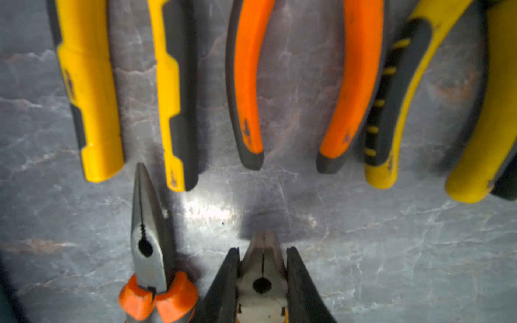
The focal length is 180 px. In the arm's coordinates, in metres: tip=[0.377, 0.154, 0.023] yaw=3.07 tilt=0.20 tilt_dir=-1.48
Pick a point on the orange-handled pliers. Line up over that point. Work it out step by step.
Orange-handled pliers: pixel (365, 19)
Where the gripper would land: (260, 260)
Error right in the image ≈ 0.034 m
Error up in the image ≈ 0.100 m
Image right, in the arm's axes = (cos(yaw), sin(yaw)) = (cos(3.07), sin(3.07)) = (-0.997, 0.072)
Image up, in the arm's axes = (-sin(yaw), cos(yaw)) = (-0.072, -0.997)
Move = error right × image right + error up × image up = 0.034 × (-0.997, 0.072) + 0.100 × (-0.072, -0.997) = (-0.041, -0.097) m
Target = tip + move = (0.377, 0.154) + (-0.041, -0.097) = (0.336, 0.057) m
Distance to move = √((-0.041)² + (-0.097)²) = 0.105 m
Lined up before moving (within 0.02 m)? 0.105 ≥ 0.02, so no
